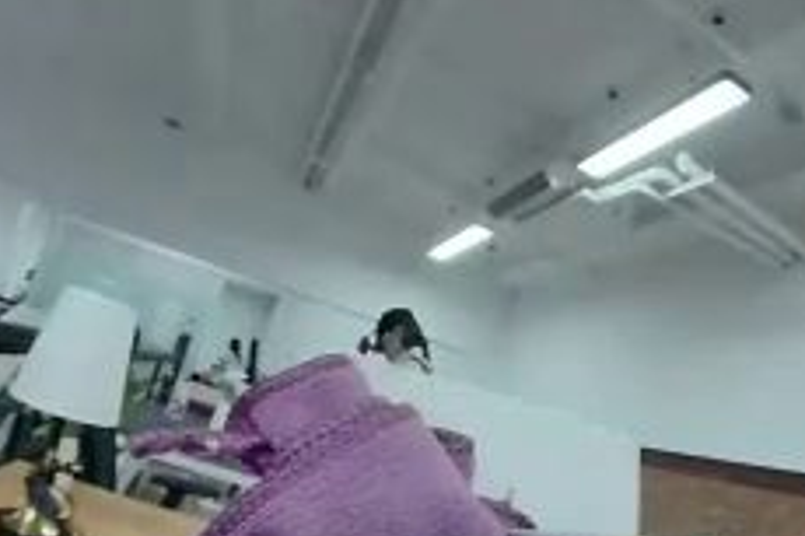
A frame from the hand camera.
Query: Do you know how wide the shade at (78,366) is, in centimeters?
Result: About 13 cm.
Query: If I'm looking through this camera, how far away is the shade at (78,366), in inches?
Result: It's 27 in away.
